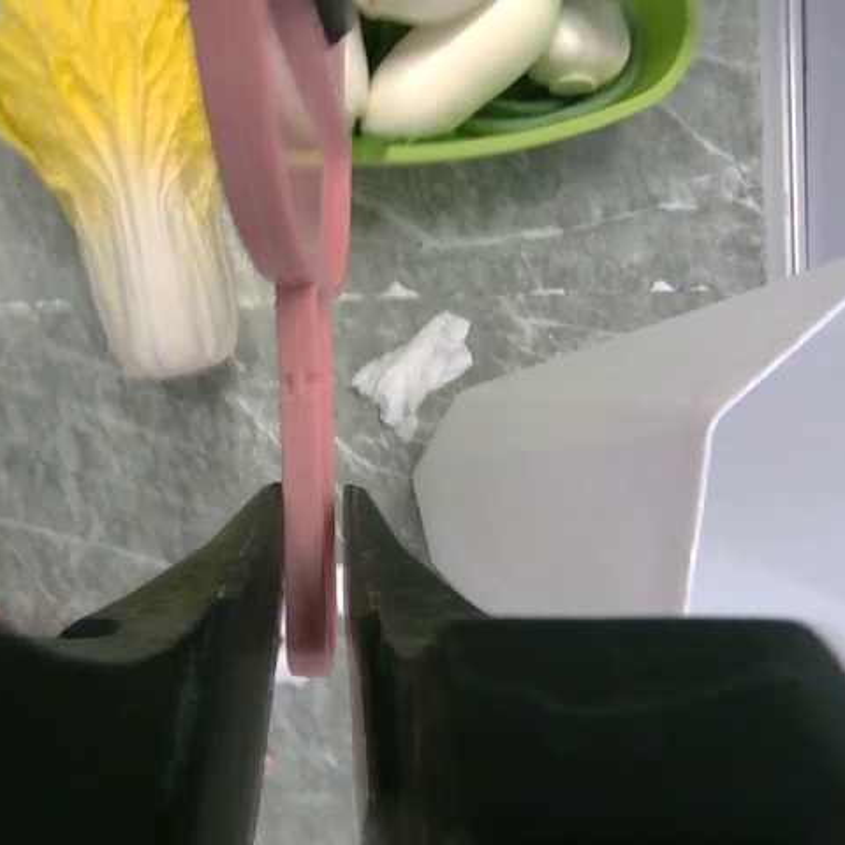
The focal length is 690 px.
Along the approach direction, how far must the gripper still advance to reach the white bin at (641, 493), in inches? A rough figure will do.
1 inch.

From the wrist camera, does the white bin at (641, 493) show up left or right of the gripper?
Right, judging by the image.

